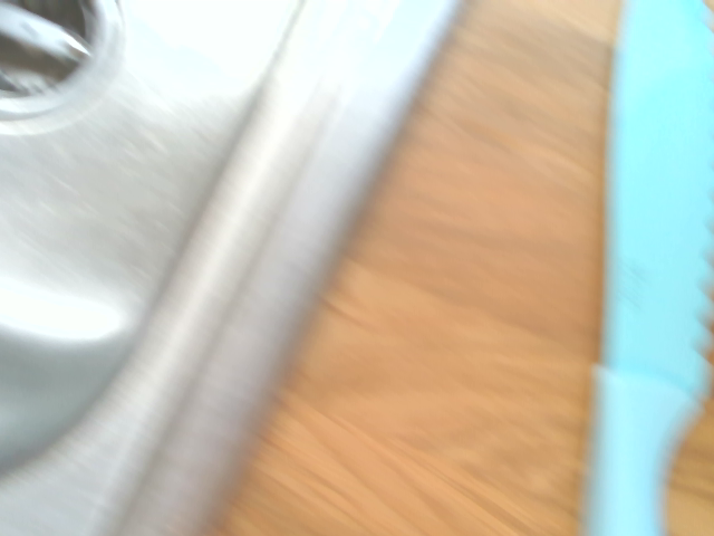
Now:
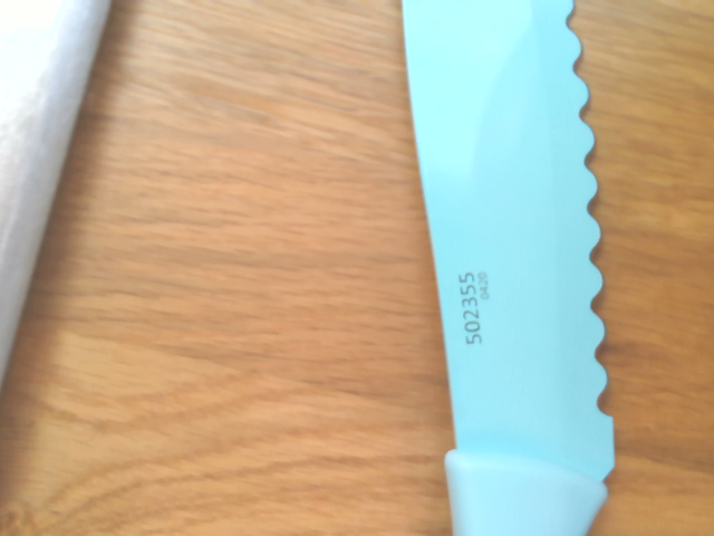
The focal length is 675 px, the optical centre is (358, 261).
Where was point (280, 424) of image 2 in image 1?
[480, 344]
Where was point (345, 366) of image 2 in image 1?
[528, 313]
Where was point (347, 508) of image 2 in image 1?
[516, 405]
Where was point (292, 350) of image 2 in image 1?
[495, 297]
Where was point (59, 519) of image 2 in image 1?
[332, 384]
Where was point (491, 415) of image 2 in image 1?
[624, 358]
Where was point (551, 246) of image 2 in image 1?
[678, 253]
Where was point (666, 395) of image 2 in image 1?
out of view
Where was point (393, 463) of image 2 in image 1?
[549, 380]
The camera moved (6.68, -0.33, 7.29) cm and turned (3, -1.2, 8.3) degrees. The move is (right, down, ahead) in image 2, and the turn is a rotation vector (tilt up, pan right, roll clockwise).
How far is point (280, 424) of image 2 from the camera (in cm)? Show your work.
Match in image 1: (480, 344)
Lens distortion: small
With the camera's turn undone = (480, 344) rotated by (-3, 1.2, -8.3) degrees = (509, 361)
Parallax in x = 509 - 280 = 229 px
Pixels from centre = 509 - 358 = 151 px
Depth = (focal length * move right - pixels from centre * move ahead) / parallax = (675 * 6.68 - 151 * 7.29) / 229 = (4509 - 1100.79) / 229 = 3408.21 / 229 = 14.9 cm
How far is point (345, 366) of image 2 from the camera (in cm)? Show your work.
Match in image 1: (528, 313)
Lens distortion: small
With the camera's turn undone = (528, 313) rotated by (-3, 1.2, -8.3) degrees = (552, 323)
Parallax in x = 552 - 345 = 207 px
Pixels from centre = 552 - 358 = 194 px
Depth = (focal length * move right - pixels from centre * move ahead) / parallax = (675 * 6.68 - 194 * 7.29) / 207 = (4509 - 1414.26) / 207 = 3094.74 / 207 = 15.0 cm
